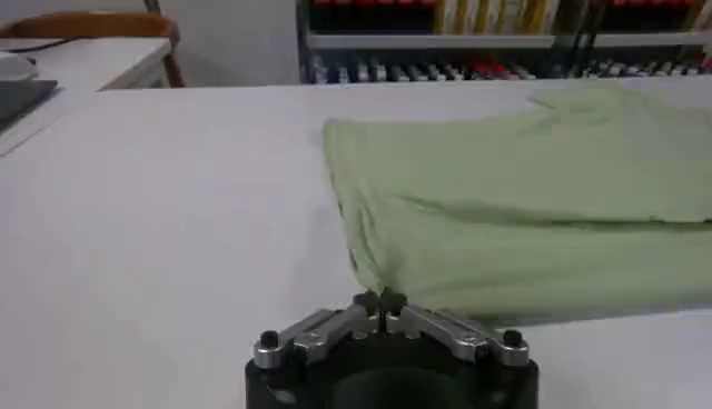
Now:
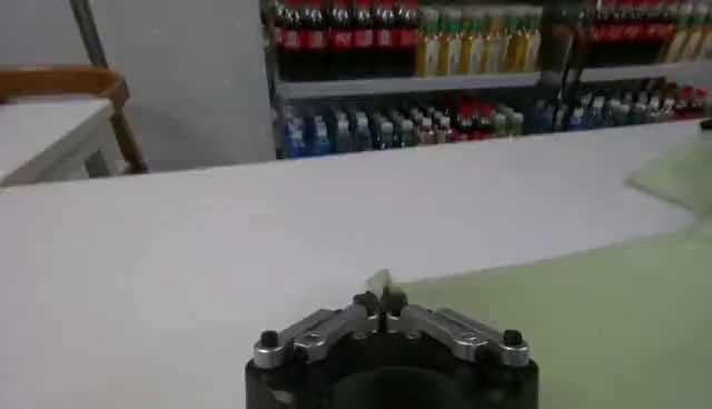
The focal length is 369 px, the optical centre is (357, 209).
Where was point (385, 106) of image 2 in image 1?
[405, 62]
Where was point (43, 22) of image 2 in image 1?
out of view
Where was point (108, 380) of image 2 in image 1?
[183, 173]
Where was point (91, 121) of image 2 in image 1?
[156, 54]
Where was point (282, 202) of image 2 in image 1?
[288, 108]
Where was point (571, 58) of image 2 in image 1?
[586, 22]
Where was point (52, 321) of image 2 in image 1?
[151, 151]
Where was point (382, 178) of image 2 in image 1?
[362, 99]
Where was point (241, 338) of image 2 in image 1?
[252, 164]
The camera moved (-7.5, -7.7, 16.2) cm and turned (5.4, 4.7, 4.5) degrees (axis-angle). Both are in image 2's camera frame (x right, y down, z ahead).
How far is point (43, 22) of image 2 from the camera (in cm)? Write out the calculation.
Match in image 1: out of view, so can't triangulate
Depth ≈ 132.6 cm
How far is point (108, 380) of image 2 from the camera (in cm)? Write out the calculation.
Match in image 1: (183, 173)
Lens distortion: small
Without the rotation = (183, 173) rotated by (-5.4, -4.7, -4.5) degrees = (144, 223)
Shift in y = 223 - 380 = -157 px
Pixels from centre = 223 - 209 = 14 px
Depth = (focal length × move down - pixels from centre × move ahead) / shift = (369 × (-7.7) - 14 × 16.2) / (-157) = (-2841.3 - 226.8) / (-157) = -3068.1 / (-157) = 19.5 cm
